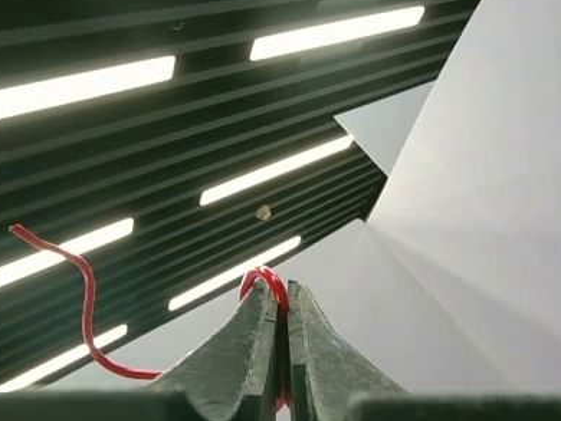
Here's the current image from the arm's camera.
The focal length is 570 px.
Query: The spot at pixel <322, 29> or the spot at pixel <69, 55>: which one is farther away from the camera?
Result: The spot at pixel <322, 29> is further away.
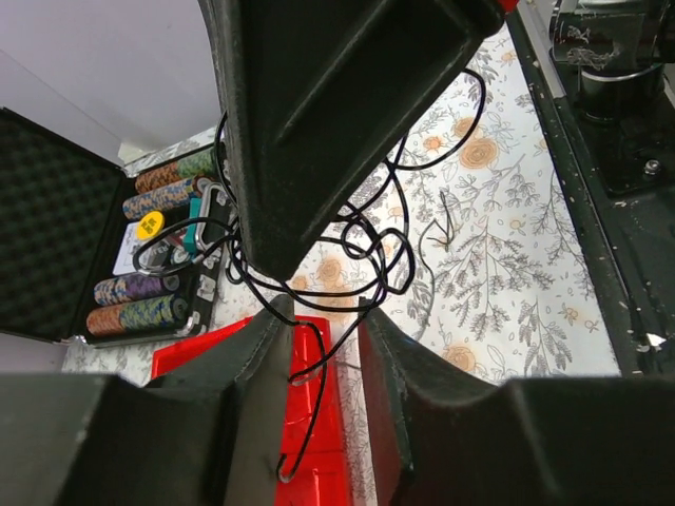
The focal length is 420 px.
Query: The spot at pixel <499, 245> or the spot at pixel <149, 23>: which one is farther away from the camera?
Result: The spot at pixel <149, 23> is further away.
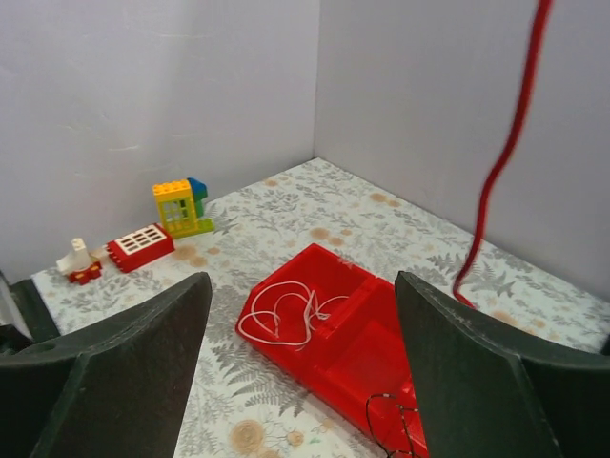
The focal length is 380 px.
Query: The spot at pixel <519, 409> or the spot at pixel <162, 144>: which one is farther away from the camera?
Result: The spot at pixel <162, 144> is further away.
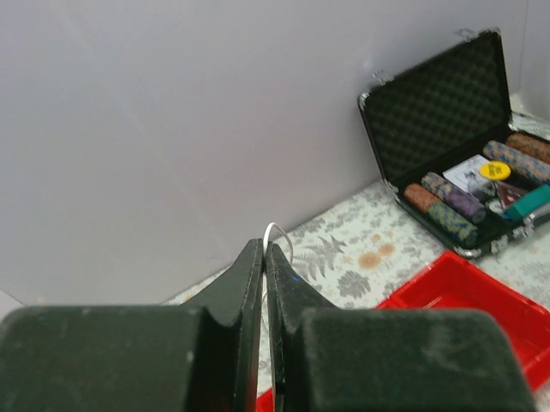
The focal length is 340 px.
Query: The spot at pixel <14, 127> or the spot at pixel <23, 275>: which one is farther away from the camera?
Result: The spot at pixel <23, 275> is further away.
